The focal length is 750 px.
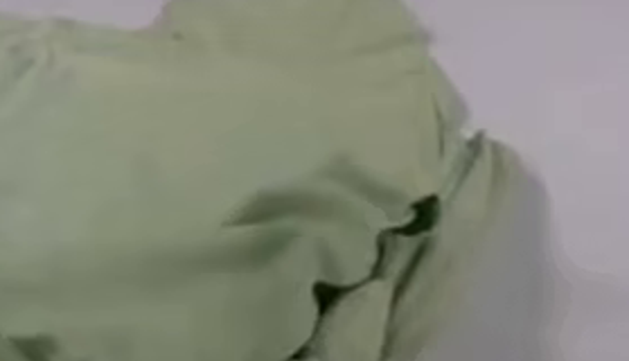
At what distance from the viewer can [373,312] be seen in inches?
11.20

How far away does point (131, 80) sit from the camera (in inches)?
18.27

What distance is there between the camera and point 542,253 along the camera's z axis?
0.33 metres

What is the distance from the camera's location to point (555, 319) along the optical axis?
0.986ft

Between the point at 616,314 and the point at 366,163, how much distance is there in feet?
0.46

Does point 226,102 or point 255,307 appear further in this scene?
point 226,102

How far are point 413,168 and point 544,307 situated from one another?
105mm

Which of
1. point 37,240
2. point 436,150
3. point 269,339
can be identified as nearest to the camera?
point 269,339

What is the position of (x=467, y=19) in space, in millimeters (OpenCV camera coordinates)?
(109, -114, 536)

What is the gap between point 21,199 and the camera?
1.213 ft

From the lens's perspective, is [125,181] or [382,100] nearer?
[125,181]

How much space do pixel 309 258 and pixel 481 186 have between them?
10.4 centimetres

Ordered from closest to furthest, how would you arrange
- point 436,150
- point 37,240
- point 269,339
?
point 269,339 < point 37,240 < point 436,150

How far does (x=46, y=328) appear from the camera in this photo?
0.29m

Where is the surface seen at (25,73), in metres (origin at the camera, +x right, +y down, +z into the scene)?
(-0.180, -0.066, 0.477)

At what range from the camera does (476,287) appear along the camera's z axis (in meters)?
0.32

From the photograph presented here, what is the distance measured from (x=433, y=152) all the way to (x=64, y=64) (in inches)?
9.62

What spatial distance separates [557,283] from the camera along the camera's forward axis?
12.48 inches

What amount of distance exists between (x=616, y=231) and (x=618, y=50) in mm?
194

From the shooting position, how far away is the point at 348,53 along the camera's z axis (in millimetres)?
488

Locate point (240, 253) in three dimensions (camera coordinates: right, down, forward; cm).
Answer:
(-3.1, 3.2, 31.9)

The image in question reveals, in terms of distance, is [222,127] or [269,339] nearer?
[269,339]

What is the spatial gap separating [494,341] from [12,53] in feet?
1.21
